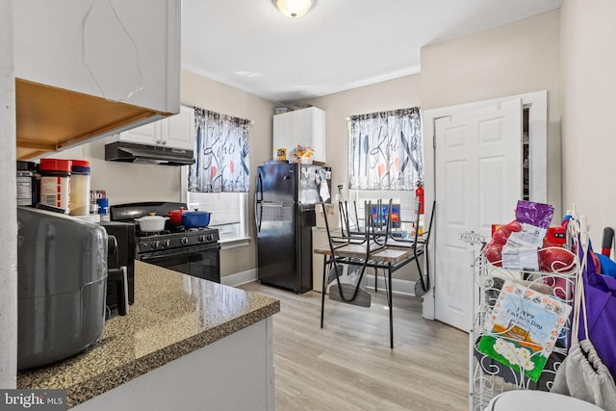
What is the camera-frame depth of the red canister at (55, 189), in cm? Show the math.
Edges: (55, 158), (53, 207)
Actual span across the line of sight: about 15.3 cm
Span in the image = sqrt((55 - 53)^2 + (207 - 158)^2) = 49 px
Focal length: about 320 px
Depth = focal length * actual span / span in the image = 320 * 15.3 / 49 = 99.9 cm
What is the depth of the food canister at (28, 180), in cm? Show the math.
Edges: (26, 160), (27, 206)
Actual span across the line of sight: about 11.3 cm
Span in the image = sqrt((27 - 26)^2 + (206 - 160)^2) = 46 px
Depth = focal length * actual span / span in the image = 320 * 11.3 / 46 = 78.6 cm
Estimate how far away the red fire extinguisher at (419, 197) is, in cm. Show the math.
Edges: (419, 181), (420, 214)
Actual span across the line of sight: about 36.4 cm
Span in the image = sqrt((420 - 419)^2 + (214 - 181)^2) = 33 px
Depth = focal length * actual span / span in the image = 320 * 36.4 / 33 = 353.0 cm
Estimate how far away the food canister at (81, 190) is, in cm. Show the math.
Edges: (80, 159), (79, 215)
Actual span across the line of sight: about 20.5 cm
Span in the image = sqrt((80 - 79)^2 + (215 - 159)^2) = 56 px
Depth = focal length * actual span / span in the image = 320 * 20.5 / 56 = 117.1 cm
